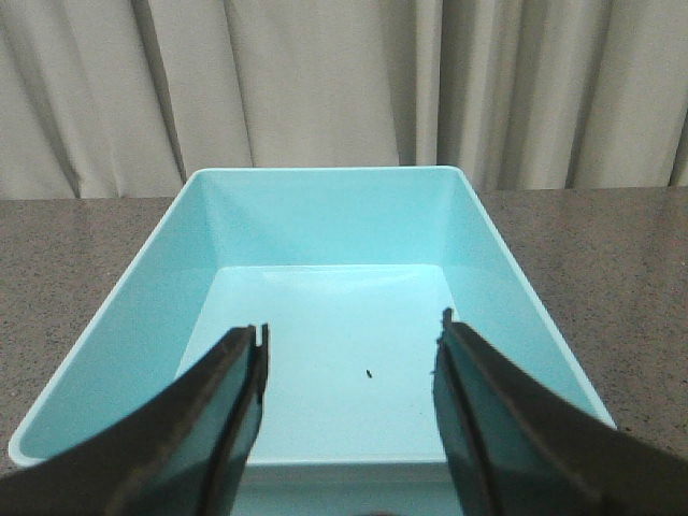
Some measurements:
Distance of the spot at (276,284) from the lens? The spot at (276,284) sits about 48.6 centimeters away.
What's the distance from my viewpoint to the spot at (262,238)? Roughly 50.0 centimeters.
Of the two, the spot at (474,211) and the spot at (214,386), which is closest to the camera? The spot at (214,386) is closer.
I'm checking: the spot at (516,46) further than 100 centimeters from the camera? Nope.
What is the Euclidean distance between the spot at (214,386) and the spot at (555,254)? 50.7 centimeters or so.
